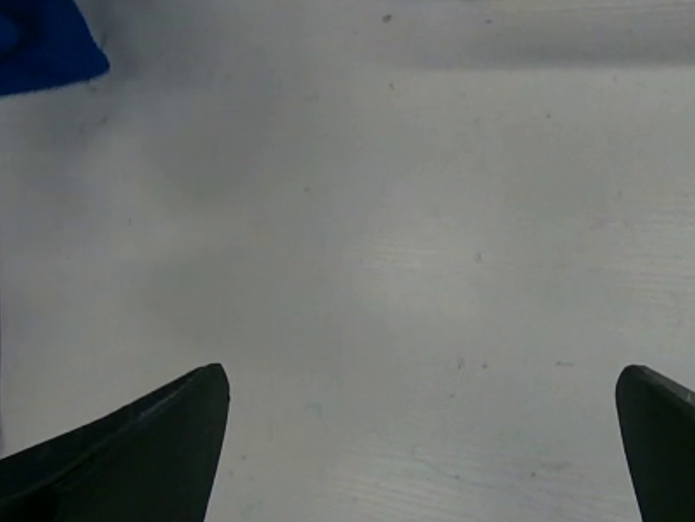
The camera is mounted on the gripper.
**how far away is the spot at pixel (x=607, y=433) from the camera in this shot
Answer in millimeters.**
358 mm

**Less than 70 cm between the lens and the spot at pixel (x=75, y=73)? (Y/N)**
Y

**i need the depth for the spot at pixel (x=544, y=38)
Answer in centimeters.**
40.2 cm

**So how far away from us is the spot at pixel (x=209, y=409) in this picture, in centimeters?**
13.9 cm

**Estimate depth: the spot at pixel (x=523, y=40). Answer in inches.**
16.1 in

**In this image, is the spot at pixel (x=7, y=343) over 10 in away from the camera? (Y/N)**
Y

